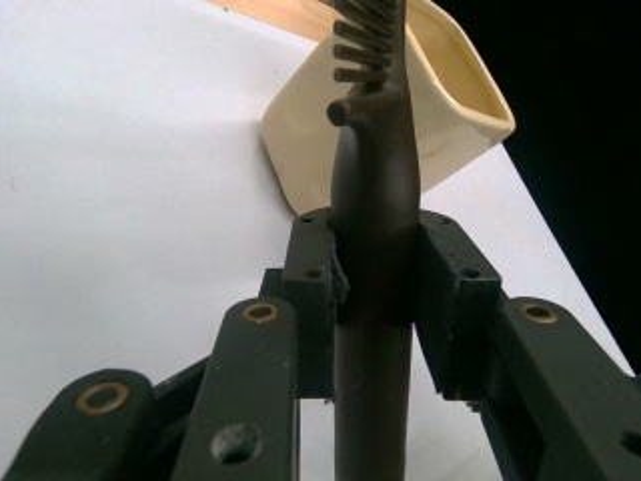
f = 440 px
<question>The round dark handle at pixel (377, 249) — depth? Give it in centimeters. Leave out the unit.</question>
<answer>9.4</answer>
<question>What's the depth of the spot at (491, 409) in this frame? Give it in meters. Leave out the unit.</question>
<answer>0.076</answer>
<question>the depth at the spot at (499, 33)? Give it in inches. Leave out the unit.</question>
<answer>47.6</answer>
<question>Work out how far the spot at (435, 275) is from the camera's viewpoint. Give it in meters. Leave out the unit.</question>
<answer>0.086</answer>
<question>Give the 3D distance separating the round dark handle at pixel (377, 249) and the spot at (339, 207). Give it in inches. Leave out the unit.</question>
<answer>0.5</answer>
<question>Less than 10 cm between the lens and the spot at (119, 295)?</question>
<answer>Nope</answer>
